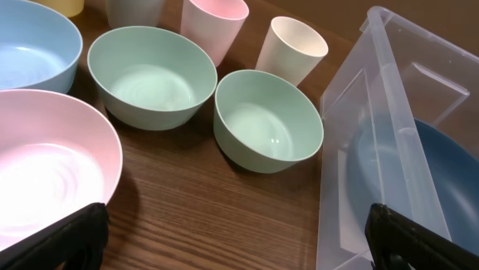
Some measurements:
**Question:** Which way should the blue bowl located at column 26, row 38 slide to reach the farther side edge of the photo, left or right?
**Answer:** right

**Question:** After a vertical flip of this frame, where would the container located at column 408, row 77 appear: right or left?
**Answer:** right

**Question:** Suppose the left side of the image were blacked out. Would the part of the container located at column 408, row 77 be hidden?
**Answer:** no

